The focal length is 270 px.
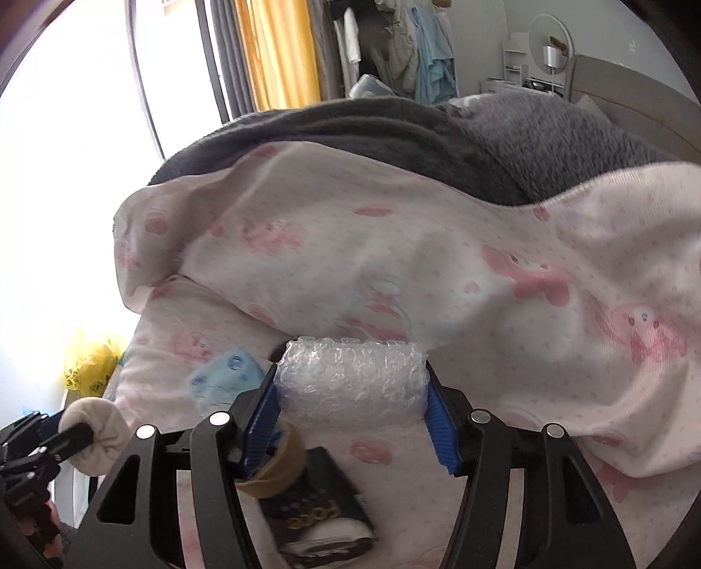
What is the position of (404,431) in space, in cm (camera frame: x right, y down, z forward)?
(3.7, 9.1, 16.1)

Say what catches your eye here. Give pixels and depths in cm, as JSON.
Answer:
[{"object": "bubble-wrap roll", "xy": [353, 381], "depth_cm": 10.3}, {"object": "black packet", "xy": [316, 508], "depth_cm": 11.2}, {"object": "brown tape roll", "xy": [274, 466], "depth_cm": 11.2}]

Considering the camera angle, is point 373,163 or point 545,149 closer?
point 545,149

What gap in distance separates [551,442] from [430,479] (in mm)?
104

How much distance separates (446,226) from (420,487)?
0.166 meters

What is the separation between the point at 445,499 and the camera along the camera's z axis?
11.8 centimetres

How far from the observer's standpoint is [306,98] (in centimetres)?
142.1

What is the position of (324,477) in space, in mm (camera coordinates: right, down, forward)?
(-14, 104, 128)

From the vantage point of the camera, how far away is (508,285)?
12.7cm

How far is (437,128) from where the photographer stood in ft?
0.762

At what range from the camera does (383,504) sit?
0.123m

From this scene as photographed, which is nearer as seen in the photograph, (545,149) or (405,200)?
(545,149)

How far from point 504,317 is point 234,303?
224 mm

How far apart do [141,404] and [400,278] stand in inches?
9.64

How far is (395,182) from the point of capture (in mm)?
207

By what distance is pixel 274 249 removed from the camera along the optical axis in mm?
197

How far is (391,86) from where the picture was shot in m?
1.385

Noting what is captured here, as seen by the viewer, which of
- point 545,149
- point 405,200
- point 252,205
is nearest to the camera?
point 545,149
